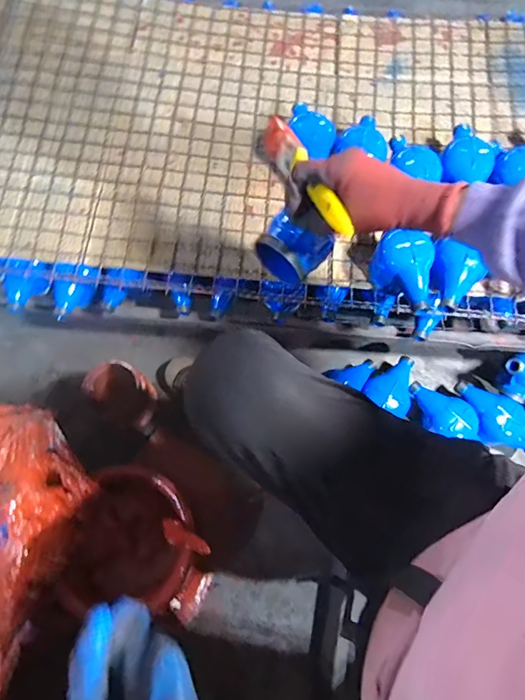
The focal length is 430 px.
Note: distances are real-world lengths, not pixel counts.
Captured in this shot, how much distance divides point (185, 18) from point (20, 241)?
1.804 ft

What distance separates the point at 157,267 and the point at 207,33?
502mm

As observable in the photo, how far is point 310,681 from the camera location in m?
0.699

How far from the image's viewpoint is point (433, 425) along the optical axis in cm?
76.0

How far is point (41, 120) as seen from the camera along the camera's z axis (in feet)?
2.515

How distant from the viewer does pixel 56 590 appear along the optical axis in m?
0.647

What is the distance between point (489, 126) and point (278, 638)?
0.963m

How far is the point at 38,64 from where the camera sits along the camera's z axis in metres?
0.790

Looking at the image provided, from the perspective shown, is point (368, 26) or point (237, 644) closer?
point (237, 644)

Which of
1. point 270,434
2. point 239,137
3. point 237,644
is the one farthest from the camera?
point 239,137

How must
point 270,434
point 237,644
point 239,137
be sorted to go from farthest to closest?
point 239,137, point 237,644, point 270,434

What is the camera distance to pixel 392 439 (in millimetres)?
379

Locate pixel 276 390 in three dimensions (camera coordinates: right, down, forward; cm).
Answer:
(1.2, 3.4, 36.0)

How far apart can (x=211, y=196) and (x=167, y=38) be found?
35.7cm

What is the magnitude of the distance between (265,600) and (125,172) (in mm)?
762

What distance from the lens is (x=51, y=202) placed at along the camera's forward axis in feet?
2.342

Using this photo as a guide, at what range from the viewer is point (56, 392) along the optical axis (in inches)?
33.35

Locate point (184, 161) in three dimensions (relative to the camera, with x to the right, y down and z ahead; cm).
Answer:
(-13.5, -32.9, 75.4)

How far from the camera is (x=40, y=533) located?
610 mm

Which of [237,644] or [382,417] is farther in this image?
[237,644]

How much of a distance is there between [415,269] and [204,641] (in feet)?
2.200

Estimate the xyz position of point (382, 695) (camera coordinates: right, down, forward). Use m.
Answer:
(0.084, 0.243, 0.306)
